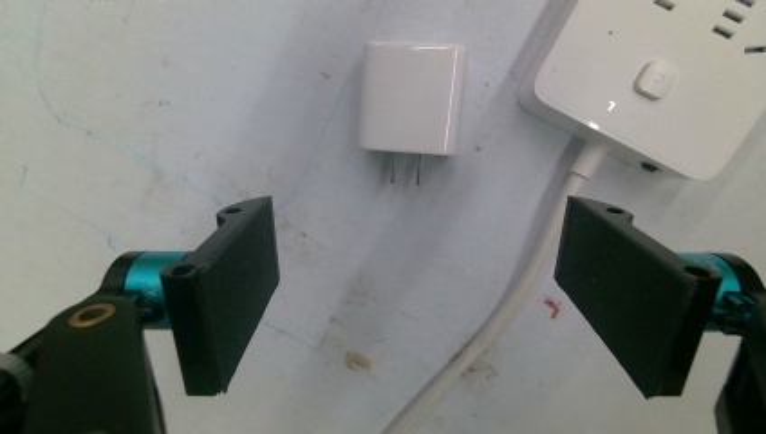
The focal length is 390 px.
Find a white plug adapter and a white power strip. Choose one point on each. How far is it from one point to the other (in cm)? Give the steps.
White plug adapter: pixel (412, 98), depth ≈ 17.2 cm
White power strip: pixel (672, 85), depth ≈ 15.5 cm
Offset in the image plane ≈ 10.2 cm
Depth offset = 17.2 - 15.5 = 1.7 cm
Distance = √(offset in the image plane² + depth offset²) = √(10.2² + 1.7²) = 10.3 cm
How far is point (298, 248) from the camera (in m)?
0.22
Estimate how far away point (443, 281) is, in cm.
20.9
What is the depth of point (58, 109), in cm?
22.6
